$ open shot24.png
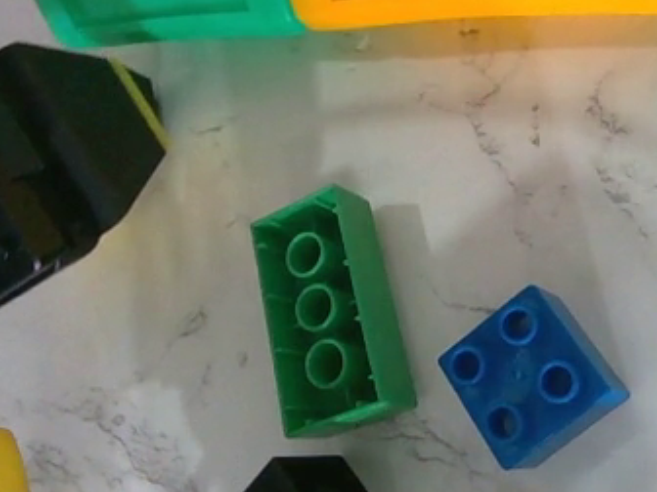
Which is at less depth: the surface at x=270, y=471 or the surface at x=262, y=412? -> surface at x=270, y=471
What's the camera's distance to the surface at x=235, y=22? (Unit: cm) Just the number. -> 24
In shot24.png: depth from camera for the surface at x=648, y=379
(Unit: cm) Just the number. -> 18
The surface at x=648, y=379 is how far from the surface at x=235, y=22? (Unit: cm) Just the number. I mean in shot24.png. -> 16
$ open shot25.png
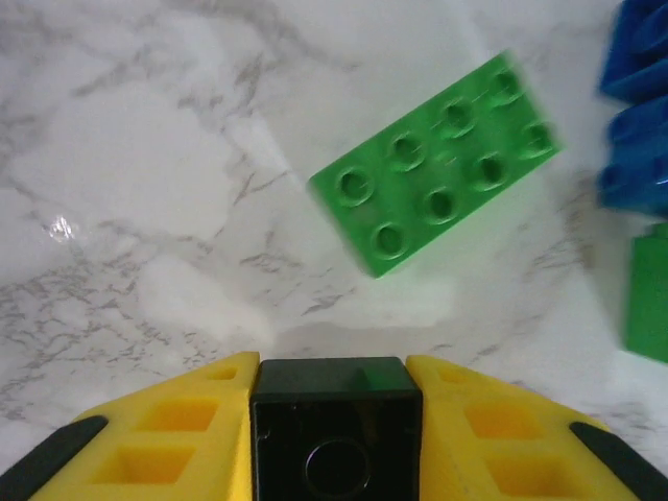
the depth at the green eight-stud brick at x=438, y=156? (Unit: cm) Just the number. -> 10
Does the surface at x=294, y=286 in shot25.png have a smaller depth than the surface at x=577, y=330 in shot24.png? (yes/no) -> yes
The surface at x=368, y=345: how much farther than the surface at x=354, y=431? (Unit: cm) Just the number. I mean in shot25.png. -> 5
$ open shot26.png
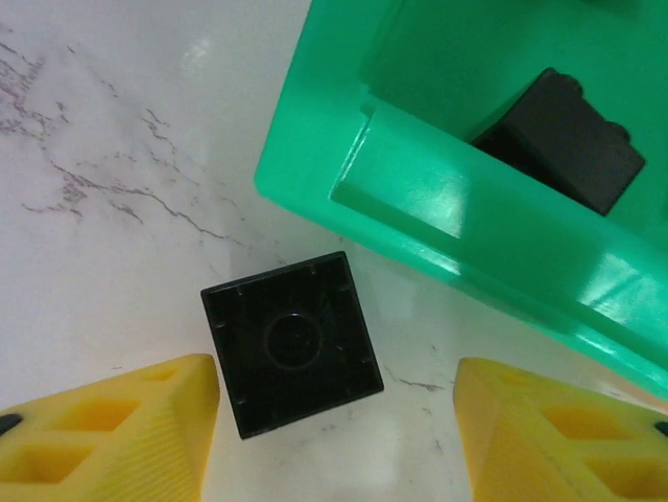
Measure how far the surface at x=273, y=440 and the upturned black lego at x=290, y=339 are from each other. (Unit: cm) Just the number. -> 4
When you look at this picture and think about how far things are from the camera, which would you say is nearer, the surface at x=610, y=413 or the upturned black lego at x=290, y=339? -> surface at x=610, y=413
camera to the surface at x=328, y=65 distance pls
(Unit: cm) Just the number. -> 6
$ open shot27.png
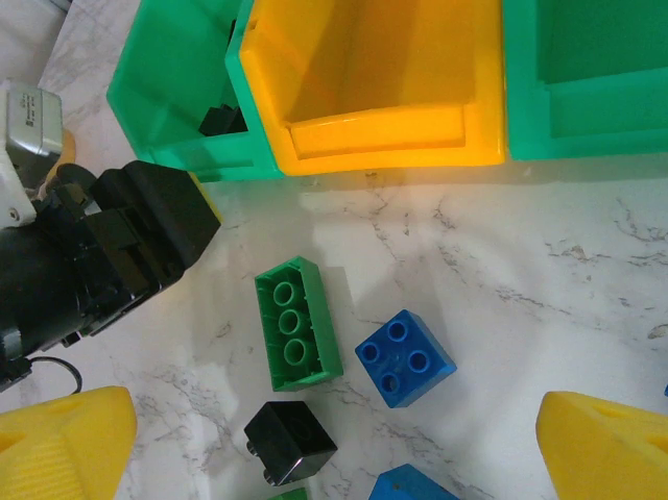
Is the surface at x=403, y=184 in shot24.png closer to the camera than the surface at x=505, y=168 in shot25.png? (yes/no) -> no
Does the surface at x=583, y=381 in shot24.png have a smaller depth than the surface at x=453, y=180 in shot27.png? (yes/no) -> yes
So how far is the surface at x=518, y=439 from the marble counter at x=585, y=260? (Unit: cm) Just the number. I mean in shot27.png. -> 8
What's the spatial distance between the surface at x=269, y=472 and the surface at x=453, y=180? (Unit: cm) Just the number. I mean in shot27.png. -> 17
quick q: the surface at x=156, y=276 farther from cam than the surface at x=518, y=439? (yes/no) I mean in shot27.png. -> yes
